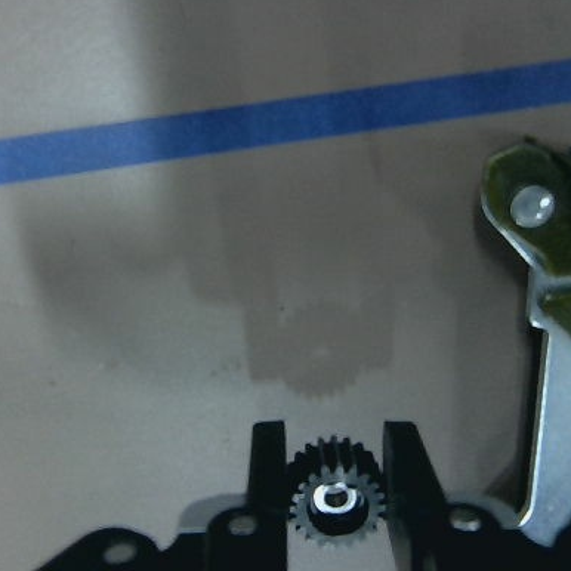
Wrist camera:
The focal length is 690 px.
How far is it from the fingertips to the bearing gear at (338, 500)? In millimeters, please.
9
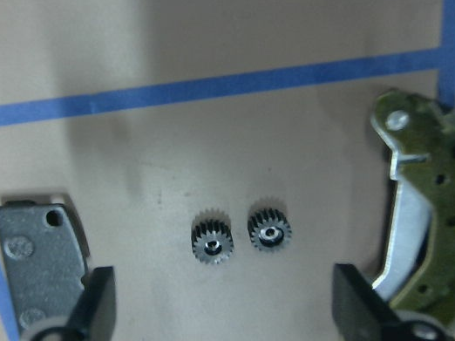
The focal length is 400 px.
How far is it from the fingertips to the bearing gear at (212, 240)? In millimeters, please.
50
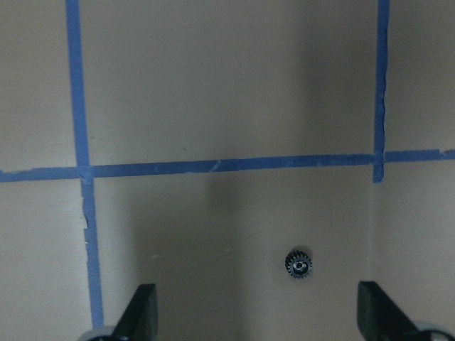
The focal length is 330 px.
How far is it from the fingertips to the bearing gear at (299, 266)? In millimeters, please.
136
